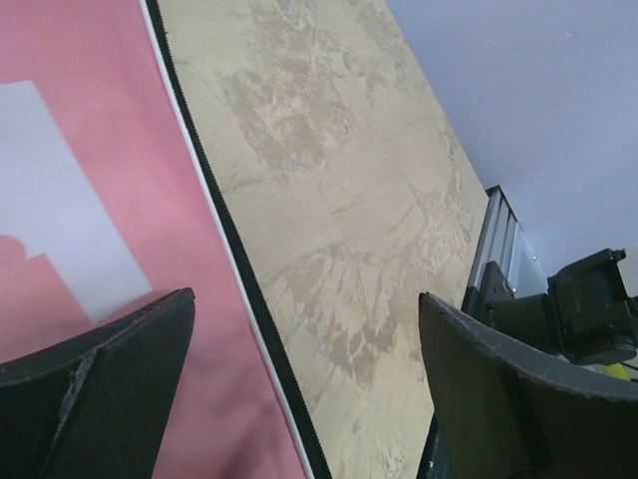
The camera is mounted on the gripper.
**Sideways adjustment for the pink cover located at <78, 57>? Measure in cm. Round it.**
left by 9 centimetres

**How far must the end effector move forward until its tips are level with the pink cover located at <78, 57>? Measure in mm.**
75 millimetres

